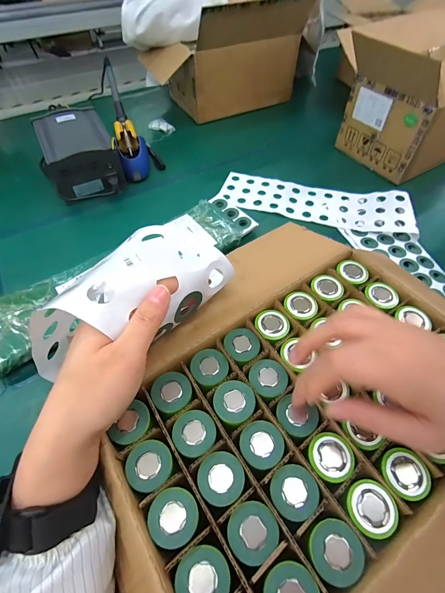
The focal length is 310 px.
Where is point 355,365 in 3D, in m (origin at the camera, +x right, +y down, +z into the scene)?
(0.079, 0.041, 0.187)

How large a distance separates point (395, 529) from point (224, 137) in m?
0.820

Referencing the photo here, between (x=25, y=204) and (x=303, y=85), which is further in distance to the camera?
(x=303, y=85)

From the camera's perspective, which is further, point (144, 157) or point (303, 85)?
point (303, 85)

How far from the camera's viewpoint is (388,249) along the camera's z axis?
55.3 cm

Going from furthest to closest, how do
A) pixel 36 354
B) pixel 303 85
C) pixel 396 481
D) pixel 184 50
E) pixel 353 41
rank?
pixel 303 85 > pixel 184 50 > pixel 353 41 > pixel 36 354 > pixel 396 481

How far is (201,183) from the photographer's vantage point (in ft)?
2.213

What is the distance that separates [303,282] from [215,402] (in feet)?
0.486

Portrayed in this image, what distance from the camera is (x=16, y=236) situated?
586 millimetres

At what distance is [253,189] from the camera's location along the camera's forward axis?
0.662m

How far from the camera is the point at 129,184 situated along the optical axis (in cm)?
66.8

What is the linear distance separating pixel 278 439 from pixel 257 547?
65 millimetres

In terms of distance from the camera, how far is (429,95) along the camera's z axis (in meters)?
0.525

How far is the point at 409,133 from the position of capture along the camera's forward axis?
590mm

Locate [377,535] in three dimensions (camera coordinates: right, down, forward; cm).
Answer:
(10.0, 15.4, 20.3)

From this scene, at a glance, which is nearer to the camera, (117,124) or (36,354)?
(36,354)

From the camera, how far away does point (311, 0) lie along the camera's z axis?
0.677 metres

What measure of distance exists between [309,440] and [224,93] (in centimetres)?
81.7

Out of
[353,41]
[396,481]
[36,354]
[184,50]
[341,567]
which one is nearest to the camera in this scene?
[341,567]

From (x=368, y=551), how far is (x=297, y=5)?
0.936m

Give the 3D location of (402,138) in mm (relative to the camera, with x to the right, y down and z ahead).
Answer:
(355, -312, 607)

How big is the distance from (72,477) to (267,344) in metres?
0.171

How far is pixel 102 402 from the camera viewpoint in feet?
0.639
